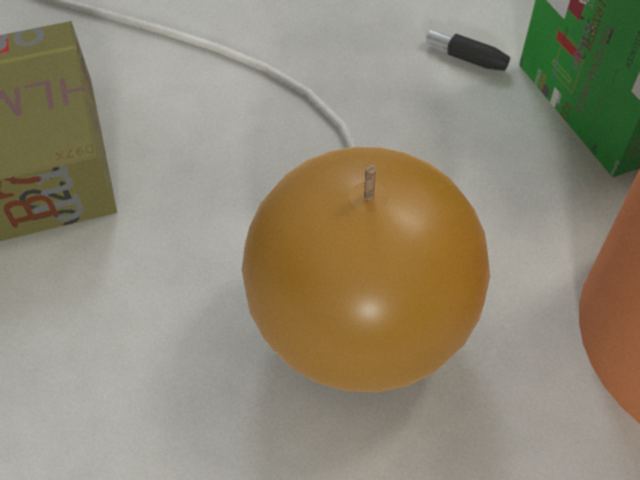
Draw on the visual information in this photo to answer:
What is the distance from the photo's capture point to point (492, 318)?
9.35 inches

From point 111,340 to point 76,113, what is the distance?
7.6cm

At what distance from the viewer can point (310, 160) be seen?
0.206 m

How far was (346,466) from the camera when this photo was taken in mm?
210

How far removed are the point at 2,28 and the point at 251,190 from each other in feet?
0.469

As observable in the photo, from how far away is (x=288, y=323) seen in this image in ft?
0.615

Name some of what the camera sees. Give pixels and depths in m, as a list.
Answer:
- plug (470, 50): 0.301 m

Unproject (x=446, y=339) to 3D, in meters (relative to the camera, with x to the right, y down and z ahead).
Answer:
(0.031, 0.025, 0.189)

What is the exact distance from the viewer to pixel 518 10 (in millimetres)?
327

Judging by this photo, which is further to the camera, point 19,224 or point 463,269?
point 19,224

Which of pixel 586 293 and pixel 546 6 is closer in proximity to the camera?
pixel 586 293

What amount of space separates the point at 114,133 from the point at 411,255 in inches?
5.96

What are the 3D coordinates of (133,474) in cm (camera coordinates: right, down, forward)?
(-5.1, 6.4, 21.0)

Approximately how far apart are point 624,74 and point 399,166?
99 mm

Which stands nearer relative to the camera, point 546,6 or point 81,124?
point 81,124

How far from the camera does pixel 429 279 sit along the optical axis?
0.181 meters

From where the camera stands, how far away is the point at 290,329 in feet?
0.618

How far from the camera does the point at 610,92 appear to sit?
0.839ft
